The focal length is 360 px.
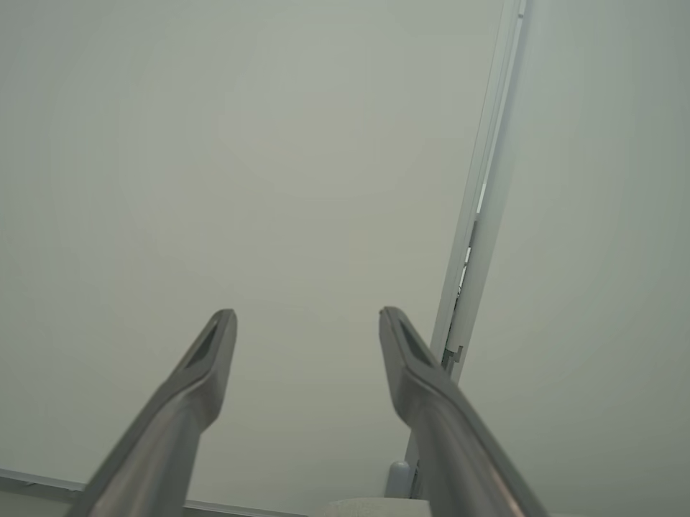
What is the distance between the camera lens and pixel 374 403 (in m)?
0.729

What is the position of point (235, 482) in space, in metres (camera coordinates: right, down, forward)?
(-0.230, 0.471, 0.719)

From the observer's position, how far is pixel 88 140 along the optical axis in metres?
0.569

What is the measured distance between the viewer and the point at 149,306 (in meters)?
0.634

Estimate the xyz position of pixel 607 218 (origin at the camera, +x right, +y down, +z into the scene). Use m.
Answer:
(0.493, -0.076, 0.725)

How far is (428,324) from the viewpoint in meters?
0.716

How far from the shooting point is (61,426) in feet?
2.129

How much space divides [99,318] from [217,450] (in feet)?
1.173

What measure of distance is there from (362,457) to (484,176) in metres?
0.610

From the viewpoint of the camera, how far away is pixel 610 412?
0.793m

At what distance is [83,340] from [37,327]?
0.308 feet

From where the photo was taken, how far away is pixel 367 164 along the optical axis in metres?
0.650

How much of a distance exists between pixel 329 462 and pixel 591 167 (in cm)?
76.9

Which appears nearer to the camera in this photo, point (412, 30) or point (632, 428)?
point (412, 30)

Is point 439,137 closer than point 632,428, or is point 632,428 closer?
point 439,137

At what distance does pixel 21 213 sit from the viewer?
57.2cm

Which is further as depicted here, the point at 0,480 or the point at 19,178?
the point at 0,480

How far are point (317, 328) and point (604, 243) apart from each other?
1.886 ft

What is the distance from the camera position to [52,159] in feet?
1.853

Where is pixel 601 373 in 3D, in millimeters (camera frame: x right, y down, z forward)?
(516, 233, 776)

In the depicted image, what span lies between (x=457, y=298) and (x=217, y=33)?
25.57 inches
